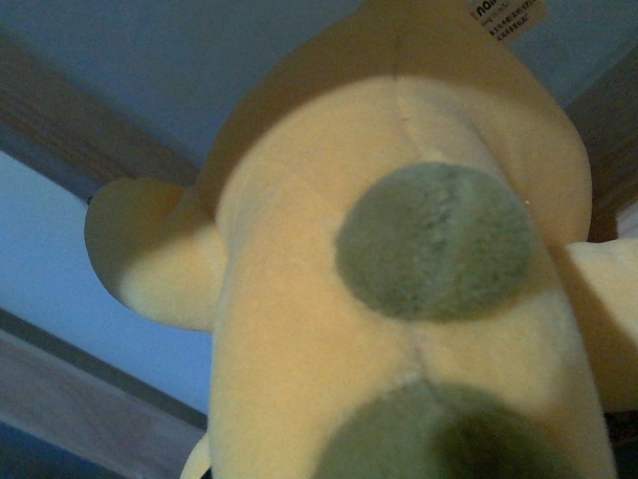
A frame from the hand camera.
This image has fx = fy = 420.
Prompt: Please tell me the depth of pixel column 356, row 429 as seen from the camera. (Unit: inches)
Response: 3.1

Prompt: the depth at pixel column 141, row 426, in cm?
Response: 42.0

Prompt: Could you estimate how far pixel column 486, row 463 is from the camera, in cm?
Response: 7.1

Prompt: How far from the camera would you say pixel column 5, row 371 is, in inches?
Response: 15.2

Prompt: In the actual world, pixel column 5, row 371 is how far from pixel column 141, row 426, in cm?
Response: 13.7

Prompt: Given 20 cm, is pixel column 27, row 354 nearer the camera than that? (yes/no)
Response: no

